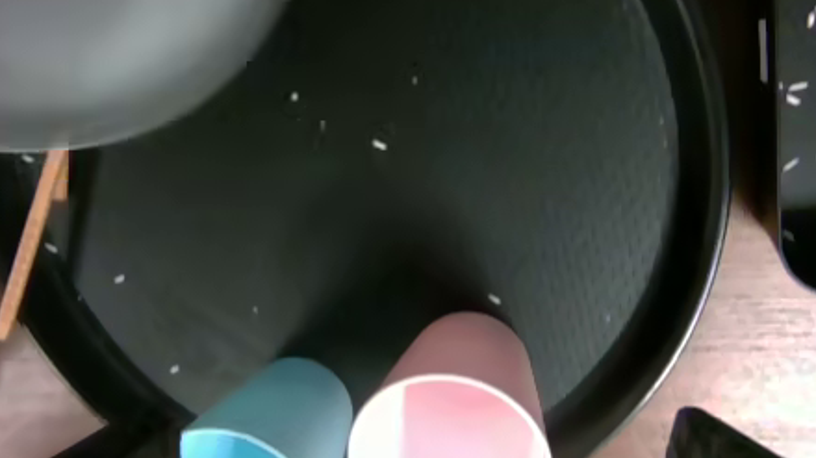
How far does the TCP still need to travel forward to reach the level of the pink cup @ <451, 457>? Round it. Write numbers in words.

Ten centimetres.

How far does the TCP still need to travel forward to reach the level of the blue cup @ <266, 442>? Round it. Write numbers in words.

Ten centimetres.

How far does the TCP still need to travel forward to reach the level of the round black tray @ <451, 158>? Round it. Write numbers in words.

Nineteen centimetres.

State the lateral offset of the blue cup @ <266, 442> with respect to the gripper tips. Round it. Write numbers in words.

Left by six centimetres.

